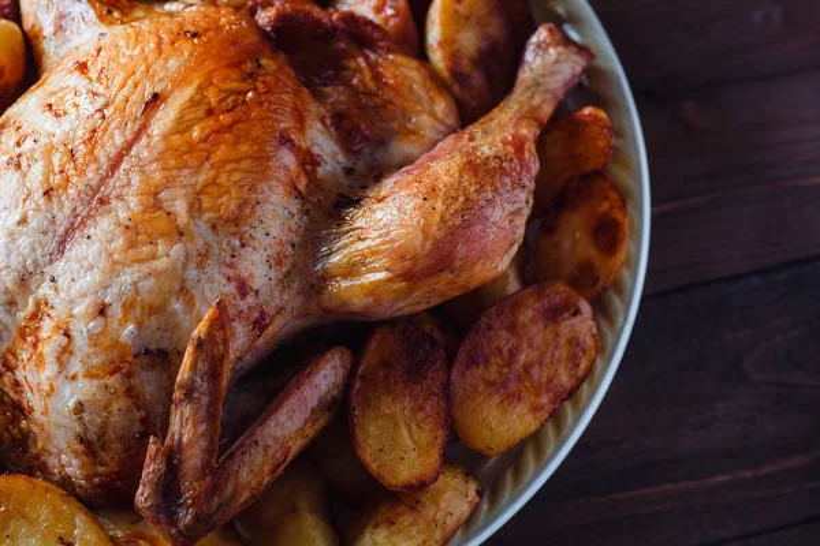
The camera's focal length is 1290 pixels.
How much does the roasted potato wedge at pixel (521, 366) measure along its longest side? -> Approx. 6.5 cm
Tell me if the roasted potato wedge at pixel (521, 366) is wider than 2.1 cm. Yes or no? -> Yes
